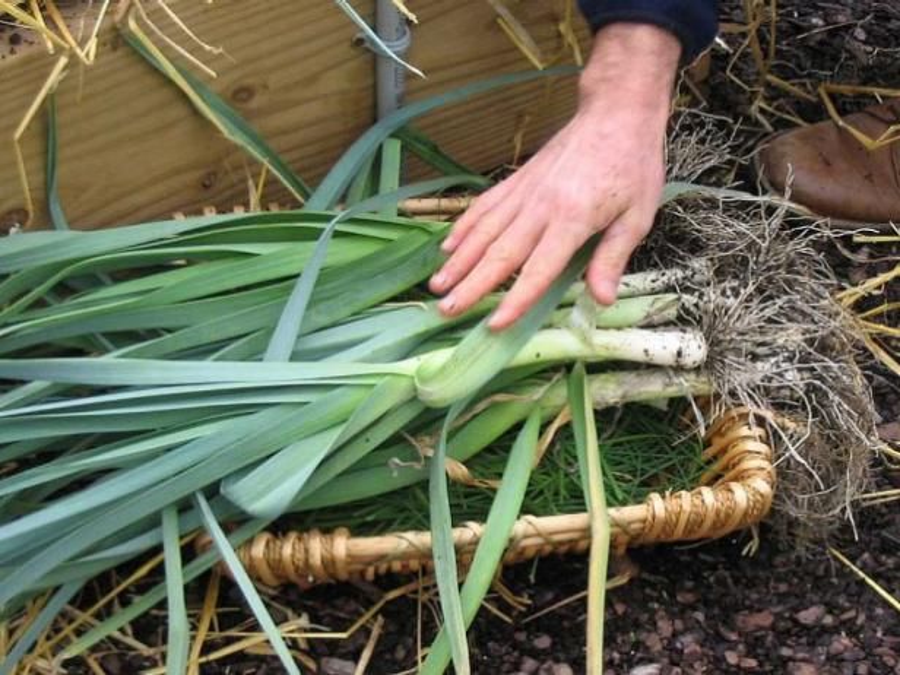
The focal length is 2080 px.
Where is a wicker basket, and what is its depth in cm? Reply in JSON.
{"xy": [545, 536], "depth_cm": 128.4}
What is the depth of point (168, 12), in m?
1.335
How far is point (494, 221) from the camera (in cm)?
128.2
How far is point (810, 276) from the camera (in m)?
1.405
